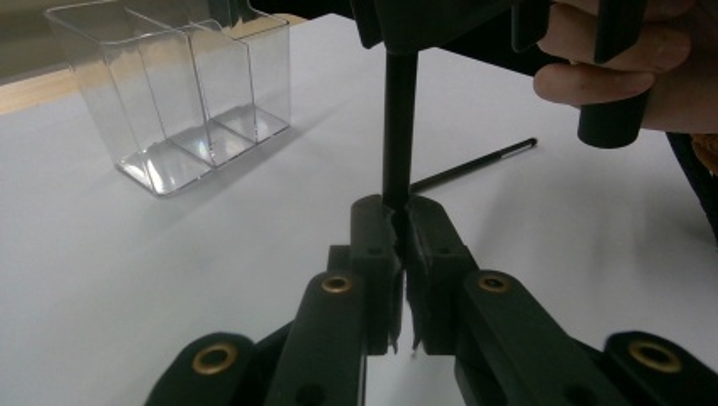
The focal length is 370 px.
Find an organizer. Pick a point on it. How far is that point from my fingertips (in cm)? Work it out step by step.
Where the fingertips would meet: pixel (390, 227), depth ≈ 11.4 cm
Organizer: pixel (178, 61), depth ≈ 20.3 cm
Ahead = object depth - fingertip depth = 20.3 - 11.4 = 8.9 cm
Right of the fingertips ≈ -11.0 cm
Down from the fingertips ≈ -8.6 cm
Total distance = √(ahead² + right² + down²) = √(8.9² + (-11.0)² + (-8.6)²) = 16.6 cm
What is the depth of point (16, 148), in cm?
25.9
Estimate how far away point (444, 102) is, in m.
0.376
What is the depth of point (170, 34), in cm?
19.2
